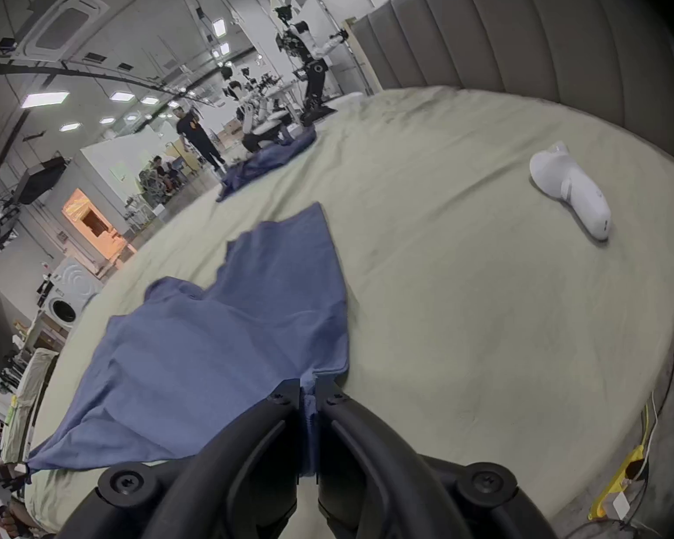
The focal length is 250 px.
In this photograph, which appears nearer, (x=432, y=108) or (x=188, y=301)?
(x=188, y=301)

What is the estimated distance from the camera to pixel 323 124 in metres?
0.822

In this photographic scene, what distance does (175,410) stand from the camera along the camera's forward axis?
0.155 meters

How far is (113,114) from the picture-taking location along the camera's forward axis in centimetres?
403.4

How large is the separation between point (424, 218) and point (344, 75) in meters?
3.968

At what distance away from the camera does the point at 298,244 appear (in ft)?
0.959

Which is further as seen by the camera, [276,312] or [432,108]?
[432,108]

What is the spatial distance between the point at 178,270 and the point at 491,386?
533mm

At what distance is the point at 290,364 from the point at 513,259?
19.4 centimetres

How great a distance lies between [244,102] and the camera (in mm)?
3023

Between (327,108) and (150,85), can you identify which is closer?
(327,108)

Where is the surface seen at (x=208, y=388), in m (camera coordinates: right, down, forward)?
(-0.101, 0.095, 0.165)

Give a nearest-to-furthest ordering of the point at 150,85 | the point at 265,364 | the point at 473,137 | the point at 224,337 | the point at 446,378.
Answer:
the point at 446,378, the point at 265,364, the point at 224,337, the point at 473,137, the point at 150,85

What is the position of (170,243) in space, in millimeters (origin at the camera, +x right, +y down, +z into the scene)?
(-491, -83, 626)

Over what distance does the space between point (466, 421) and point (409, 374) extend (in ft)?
0.160

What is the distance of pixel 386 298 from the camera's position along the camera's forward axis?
200mm

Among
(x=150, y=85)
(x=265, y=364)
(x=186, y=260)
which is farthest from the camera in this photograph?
(x=150, y=85)

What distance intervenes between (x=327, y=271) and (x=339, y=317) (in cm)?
6.1

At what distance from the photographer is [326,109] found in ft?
6.758

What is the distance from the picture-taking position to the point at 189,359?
186 mm

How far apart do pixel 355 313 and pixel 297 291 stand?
6.2 centimetres

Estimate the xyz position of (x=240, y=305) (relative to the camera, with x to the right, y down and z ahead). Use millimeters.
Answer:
(-99, 38, 242)

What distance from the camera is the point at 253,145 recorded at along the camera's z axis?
348.8cm
